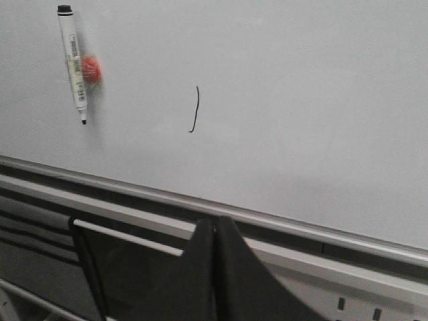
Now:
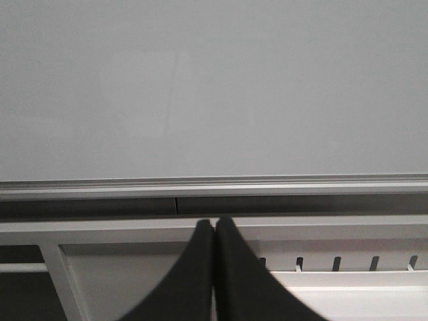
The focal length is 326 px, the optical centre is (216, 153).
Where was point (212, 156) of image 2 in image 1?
[391, 221]
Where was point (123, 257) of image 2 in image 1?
[286, 277]
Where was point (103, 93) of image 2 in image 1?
[303, 155]
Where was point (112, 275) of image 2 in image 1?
hidden
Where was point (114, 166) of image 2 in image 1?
[297, 209]
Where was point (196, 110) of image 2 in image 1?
[384, 181]
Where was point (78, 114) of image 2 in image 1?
[279, 166]
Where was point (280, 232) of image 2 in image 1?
out of view
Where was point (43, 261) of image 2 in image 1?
hidden
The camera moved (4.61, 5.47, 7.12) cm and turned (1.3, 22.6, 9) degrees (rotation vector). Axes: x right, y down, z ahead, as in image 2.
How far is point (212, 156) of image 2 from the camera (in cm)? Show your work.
In image 1: (391, 221)
Lens distortion: small
With the camera's turn undone = (391, 221) rotated by (-1.3, -22.6, -9) degrees = (257, 205)
Parallax in y = 205 - 156 = 49 px
Pixels from centre = 205 - 153 = 52 px
Depth = (focal length * move down - pixels from centre * move ahead) / parallax = (326 * 5.47 - 52 * 7.12) / 49 = (1783.22 - 370.24) / 49 = 1412.98 / 49 = 28.8 cm
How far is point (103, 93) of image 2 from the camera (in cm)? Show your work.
In image 1: (303, 155)
Lens distortion: small
With the camera's turn undone = (303, 155) rotated by (-1.3, -22.6, -9) degrees = (173, 159)
Parallax in x = 173 - 103 = 70 px
Pixels from centre = 173 - 216 = -43 px
Depth = (focal length * move right - pixels from centre * move ahead) / parallax = (326 * 4.61 - (-43) * 7.12) / 70 = (1502.86 - (-306.16)) / 70 = 1809.02 / 70 = 25.8 cm
